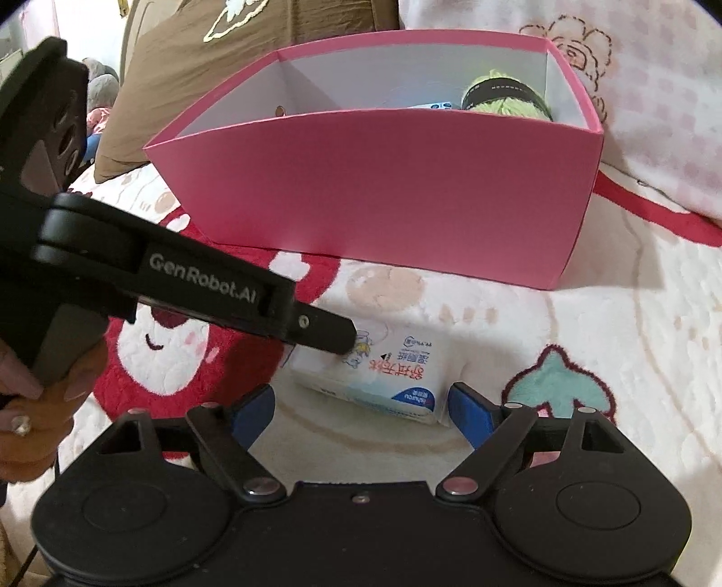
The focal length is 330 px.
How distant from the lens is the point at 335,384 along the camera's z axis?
0.137 meters

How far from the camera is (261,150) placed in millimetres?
164

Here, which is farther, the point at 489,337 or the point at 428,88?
the point at 428,88

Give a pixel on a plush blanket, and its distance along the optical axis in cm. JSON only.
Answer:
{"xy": [586, 316], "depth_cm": 16.2}

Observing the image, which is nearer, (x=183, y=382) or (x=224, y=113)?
(x=183, y=382)

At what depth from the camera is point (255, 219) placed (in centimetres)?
22.3

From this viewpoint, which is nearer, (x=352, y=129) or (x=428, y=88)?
(x=352, y=129)

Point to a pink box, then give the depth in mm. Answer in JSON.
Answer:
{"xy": [384, 190], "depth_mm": 164}

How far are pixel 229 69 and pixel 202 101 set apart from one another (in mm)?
167

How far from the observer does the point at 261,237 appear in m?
0.240

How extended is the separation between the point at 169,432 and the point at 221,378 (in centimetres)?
11.9

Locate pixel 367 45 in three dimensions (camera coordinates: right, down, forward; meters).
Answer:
(0.006, -0.258, 0.249)

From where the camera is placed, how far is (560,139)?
104mm

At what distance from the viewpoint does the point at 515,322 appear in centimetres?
17.4

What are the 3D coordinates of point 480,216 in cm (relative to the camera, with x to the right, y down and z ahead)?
(6.0, -4.8, 15.6)

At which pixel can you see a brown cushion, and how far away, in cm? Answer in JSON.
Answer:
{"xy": [203, 67], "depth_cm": 33.4}

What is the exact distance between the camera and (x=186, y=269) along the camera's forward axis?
0.242 feet

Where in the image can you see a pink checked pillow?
(654, 113)

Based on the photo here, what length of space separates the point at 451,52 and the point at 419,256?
0.210m

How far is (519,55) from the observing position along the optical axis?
20.6cm

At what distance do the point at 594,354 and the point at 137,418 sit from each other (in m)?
0.201

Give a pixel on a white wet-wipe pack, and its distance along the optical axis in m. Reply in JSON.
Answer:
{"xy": [387, 375], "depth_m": 0.132}
